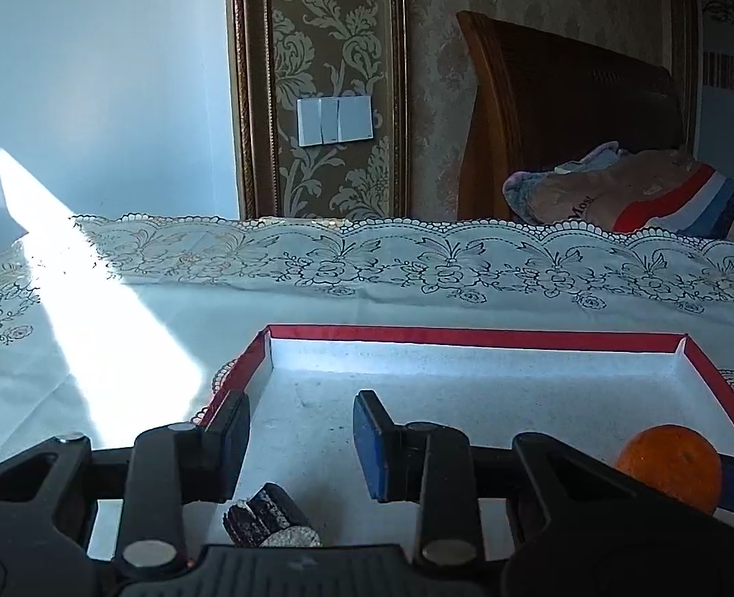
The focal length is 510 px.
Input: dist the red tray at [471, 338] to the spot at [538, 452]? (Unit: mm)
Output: approximately 249 millimeters
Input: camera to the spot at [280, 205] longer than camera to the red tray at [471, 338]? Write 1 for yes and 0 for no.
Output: 1
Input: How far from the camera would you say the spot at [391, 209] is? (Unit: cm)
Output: approximately 110.4 centimeters
